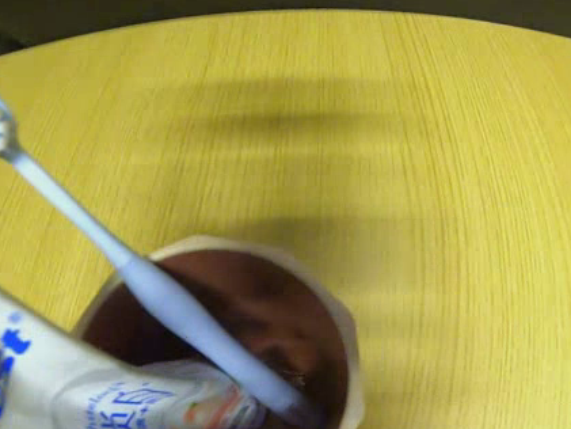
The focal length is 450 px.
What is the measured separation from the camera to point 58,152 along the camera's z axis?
27.4 cm

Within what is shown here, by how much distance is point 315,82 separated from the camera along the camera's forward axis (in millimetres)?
277

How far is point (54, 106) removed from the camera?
30.0cm

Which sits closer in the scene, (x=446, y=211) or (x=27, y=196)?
(x=446, y=211)

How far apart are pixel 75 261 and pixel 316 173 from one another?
14.9 centimetres

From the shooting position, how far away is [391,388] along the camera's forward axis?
0.180 meters

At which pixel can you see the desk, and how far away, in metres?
(555,316), 0.188 metres

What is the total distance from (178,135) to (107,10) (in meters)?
0.163

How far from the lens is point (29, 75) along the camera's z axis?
33.1 cm

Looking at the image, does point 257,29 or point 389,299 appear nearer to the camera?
point 389,299

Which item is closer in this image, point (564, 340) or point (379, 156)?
point (564, 340)

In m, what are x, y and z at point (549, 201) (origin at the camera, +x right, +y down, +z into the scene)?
(0.153, -0.014, 0.220)

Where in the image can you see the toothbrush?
(121, 249)

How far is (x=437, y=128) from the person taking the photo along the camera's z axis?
0.250 m

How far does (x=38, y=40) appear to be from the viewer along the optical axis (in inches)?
13.31

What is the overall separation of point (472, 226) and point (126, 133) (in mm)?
221

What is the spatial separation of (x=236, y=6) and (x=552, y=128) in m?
0.249

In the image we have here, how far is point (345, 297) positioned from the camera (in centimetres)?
20.4

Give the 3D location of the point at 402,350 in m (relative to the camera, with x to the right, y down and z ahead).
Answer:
(0.056, 0.070, 0.188)
